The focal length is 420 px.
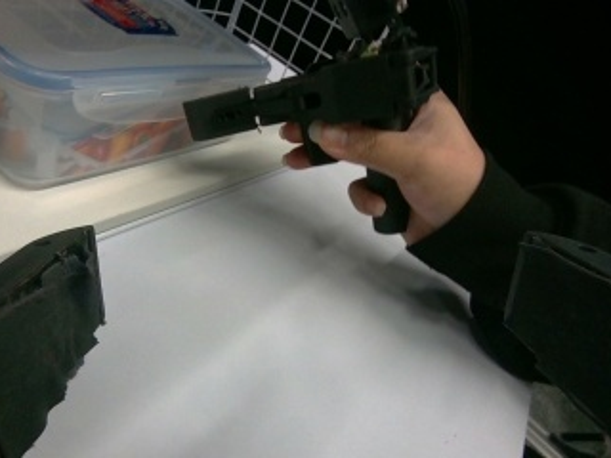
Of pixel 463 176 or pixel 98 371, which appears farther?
pixel 463 176

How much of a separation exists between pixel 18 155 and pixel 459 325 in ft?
1.00

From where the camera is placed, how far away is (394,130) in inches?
9.39

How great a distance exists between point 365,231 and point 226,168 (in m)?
0.13

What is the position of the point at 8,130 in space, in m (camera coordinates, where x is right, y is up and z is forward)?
(-0.140, 0.046, 0.181)

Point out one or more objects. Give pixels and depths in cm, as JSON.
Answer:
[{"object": "box", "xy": [79, 86], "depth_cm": 17.6}]

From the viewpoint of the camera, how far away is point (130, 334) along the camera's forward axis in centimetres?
18.7

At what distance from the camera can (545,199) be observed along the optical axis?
280mm

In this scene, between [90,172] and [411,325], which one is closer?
[90,172]

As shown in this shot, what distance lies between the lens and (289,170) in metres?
0.38

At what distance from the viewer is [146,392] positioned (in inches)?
6.75

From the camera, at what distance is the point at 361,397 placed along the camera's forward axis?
226 millimetres

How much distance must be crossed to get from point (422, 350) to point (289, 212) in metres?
0.14

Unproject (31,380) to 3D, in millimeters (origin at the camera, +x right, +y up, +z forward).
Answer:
(-42, -23, 59)

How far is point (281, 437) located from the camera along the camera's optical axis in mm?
186

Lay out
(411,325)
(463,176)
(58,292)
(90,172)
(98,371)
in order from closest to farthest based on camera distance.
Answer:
1. (58,292)
2. (98,371)
3. (90,172)
4. (463,176)
5. (411,325)

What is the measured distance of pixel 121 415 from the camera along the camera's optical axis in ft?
0.53
